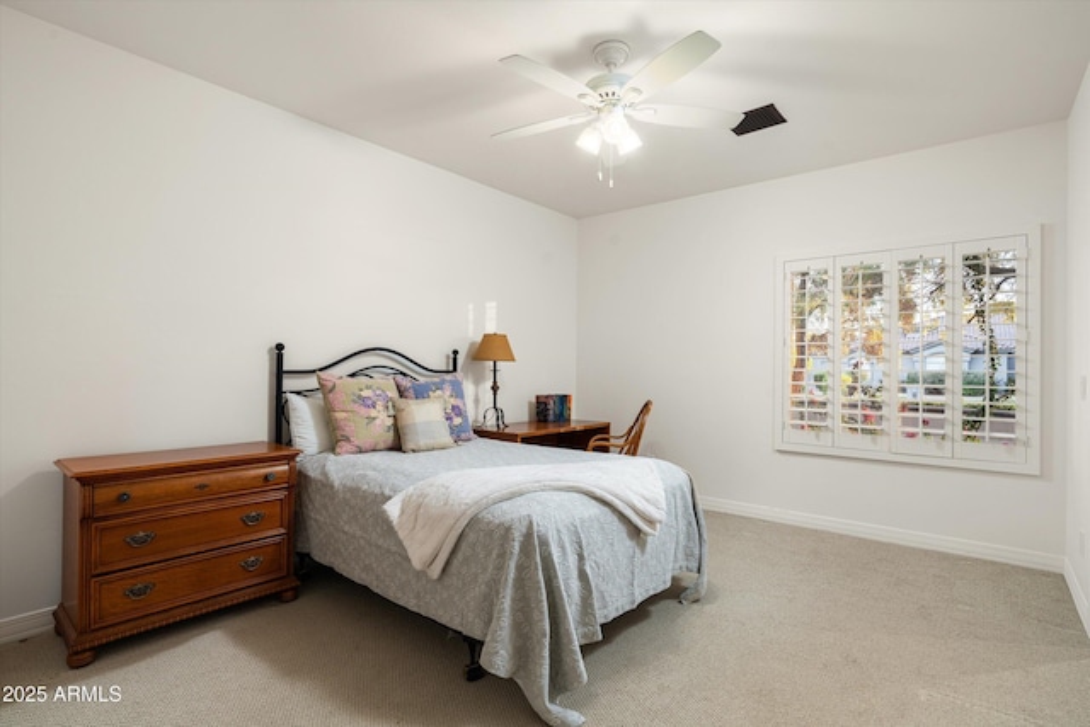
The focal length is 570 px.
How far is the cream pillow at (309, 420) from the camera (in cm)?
316.2
